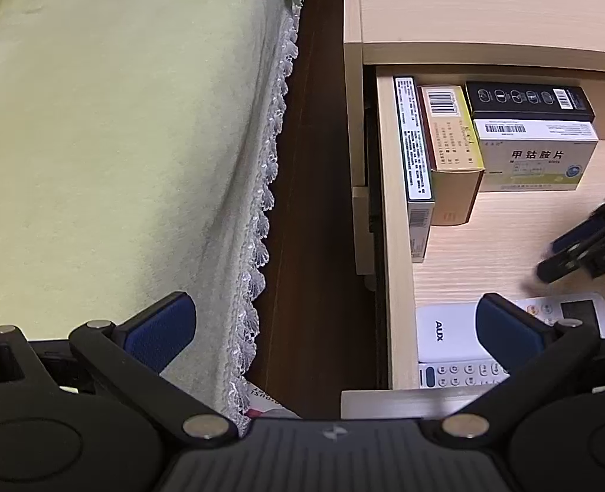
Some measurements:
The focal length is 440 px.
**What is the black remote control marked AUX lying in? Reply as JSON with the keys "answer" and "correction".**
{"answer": "an open drawer", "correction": "The remote control marked AUX is white, not black."}

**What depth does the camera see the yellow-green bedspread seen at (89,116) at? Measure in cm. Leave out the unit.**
43.0

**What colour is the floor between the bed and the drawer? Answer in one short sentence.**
The floor is dark brown.

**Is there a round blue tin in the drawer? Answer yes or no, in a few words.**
No, none is visible.

